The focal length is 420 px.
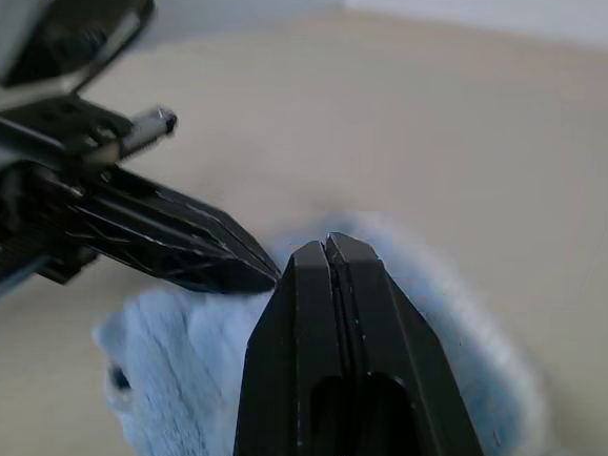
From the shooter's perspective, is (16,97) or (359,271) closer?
(359,271)

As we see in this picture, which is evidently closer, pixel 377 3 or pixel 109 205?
pixel 109 205

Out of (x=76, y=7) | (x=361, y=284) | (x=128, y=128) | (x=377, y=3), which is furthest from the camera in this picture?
(x=377, y=3)

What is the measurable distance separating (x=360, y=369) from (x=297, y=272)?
22 millimetres

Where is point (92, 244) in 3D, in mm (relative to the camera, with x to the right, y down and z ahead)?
(-70, 5, 134)

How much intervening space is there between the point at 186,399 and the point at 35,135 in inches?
3.67

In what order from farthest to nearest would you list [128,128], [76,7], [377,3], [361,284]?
[377,3]
[128,128]
[76,7]
[361,284]

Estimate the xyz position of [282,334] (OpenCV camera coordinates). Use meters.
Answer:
(-0.003, 0.017, 0.066)

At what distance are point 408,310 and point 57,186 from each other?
0.112m

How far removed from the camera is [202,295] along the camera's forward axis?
15.0cm

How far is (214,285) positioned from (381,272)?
7.5 cm

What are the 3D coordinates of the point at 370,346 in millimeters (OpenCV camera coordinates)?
(10, 18, 62)

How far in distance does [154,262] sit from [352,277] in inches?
3.23

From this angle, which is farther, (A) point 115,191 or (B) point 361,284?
(A) point 115,191

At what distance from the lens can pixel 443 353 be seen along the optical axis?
0.065 m

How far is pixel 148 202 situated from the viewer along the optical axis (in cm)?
13.6

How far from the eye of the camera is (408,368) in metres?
0.060

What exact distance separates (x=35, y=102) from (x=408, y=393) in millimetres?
138

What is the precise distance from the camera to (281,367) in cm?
6.1

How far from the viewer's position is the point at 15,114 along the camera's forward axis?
0.400 ft

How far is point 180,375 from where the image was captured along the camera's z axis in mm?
132

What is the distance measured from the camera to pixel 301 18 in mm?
897

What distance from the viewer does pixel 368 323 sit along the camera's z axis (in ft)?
0.214
